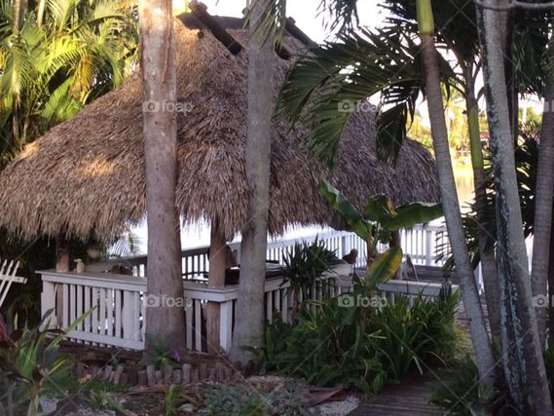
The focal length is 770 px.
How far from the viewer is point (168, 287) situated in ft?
27.8

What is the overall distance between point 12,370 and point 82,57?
6.79 m

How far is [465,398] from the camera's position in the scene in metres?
5.88

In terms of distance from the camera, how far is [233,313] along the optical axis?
9066 mm

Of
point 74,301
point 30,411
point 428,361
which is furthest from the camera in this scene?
point 74,301

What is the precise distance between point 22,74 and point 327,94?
648 cm

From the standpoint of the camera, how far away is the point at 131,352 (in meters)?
9.69

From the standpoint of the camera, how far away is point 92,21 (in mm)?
12391

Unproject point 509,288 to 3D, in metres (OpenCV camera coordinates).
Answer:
(1.62, 0.57, 5.27)

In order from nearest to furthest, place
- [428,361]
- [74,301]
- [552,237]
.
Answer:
[552,237] < [428,361] < [74,301]

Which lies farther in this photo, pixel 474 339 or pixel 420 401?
pixel 420 401

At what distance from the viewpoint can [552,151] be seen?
18.5ft

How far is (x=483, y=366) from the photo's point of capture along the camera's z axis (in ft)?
19.2

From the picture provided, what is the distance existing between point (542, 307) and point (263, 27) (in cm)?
304

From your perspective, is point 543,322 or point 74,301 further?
point 74,301

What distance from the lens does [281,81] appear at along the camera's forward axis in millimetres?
10228

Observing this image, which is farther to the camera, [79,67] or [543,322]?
[79,67]

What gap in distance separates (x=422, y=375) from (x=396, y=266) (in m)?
1.16

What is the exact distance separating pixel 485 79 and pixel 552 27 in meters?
0.93

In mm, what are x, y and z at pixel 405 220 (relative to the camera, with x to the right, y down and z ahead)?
(1233, 122, 7290)

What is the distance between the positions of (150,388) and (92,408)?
1.14m

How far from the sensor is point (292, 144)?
29.7 ft

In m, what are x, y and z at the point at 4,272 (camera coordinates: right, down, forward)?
(-3.92, 0.91, 11.53)
